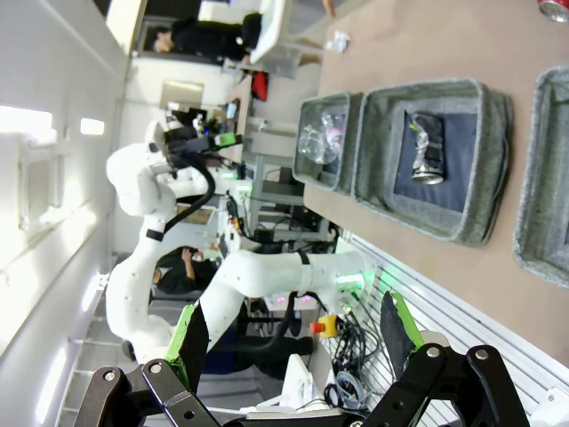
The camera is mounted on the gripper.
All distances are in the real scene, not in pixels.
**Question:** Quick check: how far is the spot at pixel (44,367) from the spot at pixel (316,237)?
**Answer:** ~2.80 m

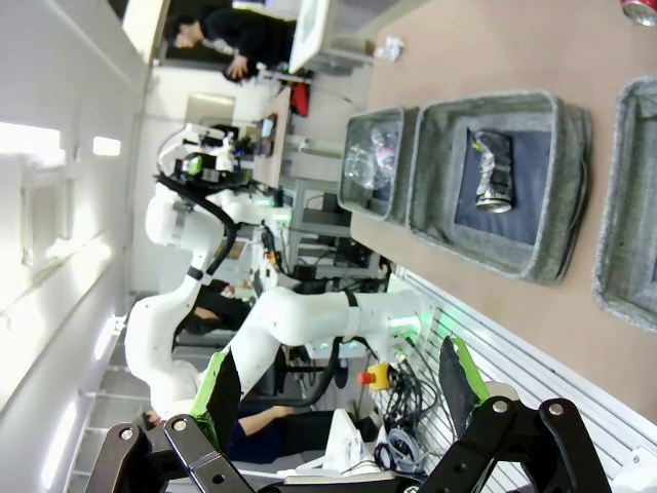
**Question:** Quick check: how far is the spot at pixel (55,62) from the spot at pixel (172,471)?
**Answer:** ~3.27 m

